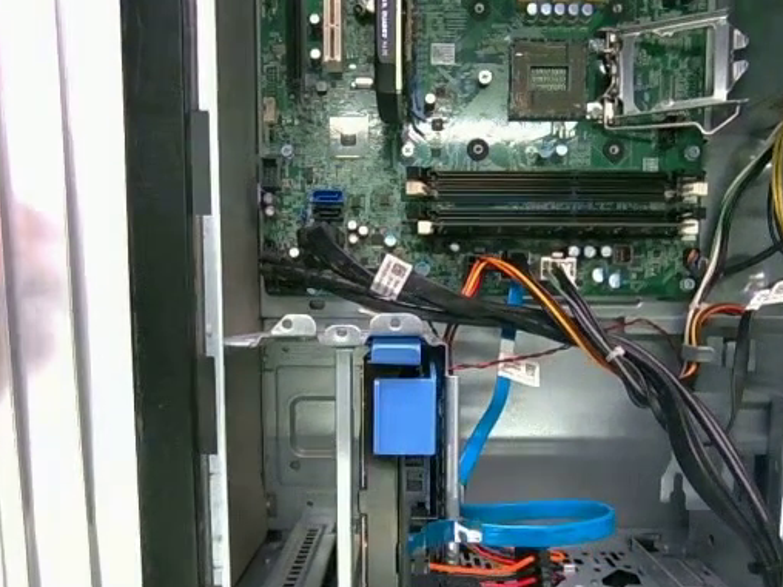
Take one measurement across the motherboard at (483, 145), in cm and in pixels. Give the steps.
Actual span ≈ 24.5 cm
Edge pixels: (261, 145), (705, 145)
Span in pixels = 705 - 261 = 444 px
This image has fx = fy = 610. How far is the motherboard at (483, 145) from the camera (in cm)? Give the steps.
Distance from the camera = focal length · actual span / span in pixels = 610 · 24.5 / 444 = 33.7 cm
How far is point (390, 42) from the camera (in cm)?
26.5
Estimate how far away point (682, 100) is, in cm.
31.6
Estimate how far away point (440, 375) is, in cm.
21.7
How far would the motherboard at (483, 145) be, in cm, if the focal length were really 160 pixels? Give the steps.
Distance from the camera = focal length · actual span / span in pixels = 160 · 24.5 / 444 = 8.8 cm
